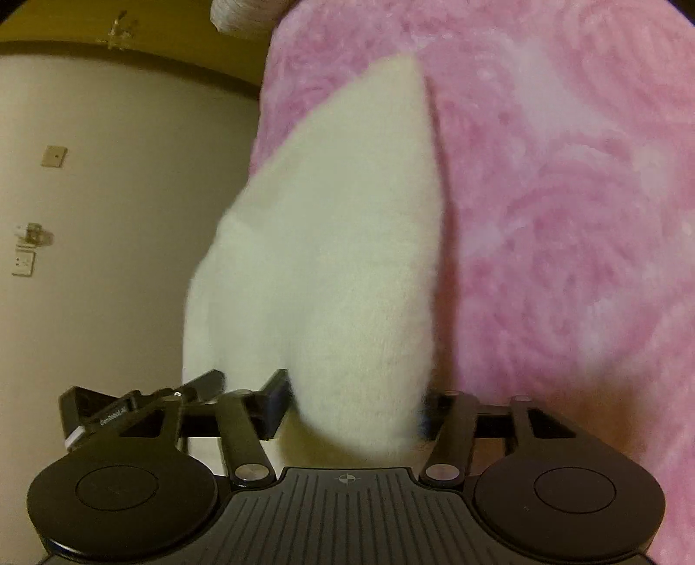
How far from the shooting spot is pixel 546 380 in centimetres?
11.3

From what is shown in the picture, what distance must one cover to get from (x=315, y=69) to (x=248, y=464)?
0.34 meters

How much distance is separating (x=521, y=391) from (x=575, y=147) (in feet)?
0.37

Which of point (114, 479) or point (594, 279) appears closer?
point (114, 479)

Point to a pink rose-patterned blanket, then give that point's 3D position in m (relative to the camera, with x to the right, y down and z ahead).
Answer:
[565, 196], at (0.095, -0.046, 0.114)

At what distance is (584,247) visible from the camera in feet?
0.35

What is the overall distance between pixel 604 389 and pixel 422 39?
0.803 feet

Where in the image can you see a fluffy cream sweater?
(348, 244)

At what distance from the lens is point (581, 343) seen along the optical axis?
0.344 ft

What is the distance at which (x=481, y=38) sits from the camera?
14.1cm

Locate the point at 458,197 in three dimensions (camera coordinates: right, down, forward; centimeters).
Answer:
(5.5, -5.2, 14.9)

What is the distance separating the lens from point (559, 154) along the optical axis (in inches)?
4.54

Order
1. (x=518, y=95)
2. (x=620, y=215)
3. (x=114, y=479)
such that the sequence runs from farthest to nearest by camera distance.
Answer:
(x=518, y=95)
(x=620, y=215)
(x=114, y=479)

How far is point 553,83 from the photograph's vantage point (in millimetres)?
113

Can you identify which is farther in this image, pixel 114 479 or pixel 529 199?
pixel 529 199

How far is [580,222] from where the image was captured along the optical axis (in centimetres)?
10.8

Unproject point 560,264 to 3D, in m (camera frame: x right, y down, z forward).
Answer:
(0.090, -0.016, 0.116)

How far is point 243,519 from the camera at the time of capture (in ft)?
0.15

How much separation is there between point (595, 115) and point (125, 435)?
0.21 meters
